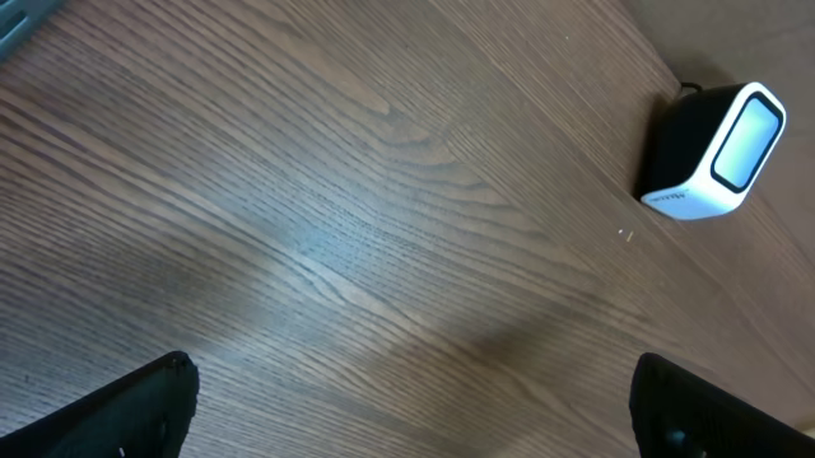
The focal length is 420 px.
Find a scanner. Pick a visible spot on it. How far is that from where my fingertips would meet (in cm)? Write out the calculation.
Where the fingertips would meet: at (405, 376), depth ~ 9.5 cm
Scanner: at (713, 153), depth ~ 37.5 cm
Ahead = object depth - fingertip depth = 37.5 - 9.5 = 28.0 cm
Right of the fingertips ~ 28.0 cm
Down from the fingertips ~ -10.4 cm
Total distance = sqrt(ahead**2 + right**2 + down**2) = sqrt(28.0**2 + 28.0**2 + (-10.4)**2) = 40.9 cm
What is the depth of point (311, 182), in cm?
27.0
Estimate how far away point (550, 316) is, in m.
0.38
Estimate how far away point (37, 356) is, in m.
0.20
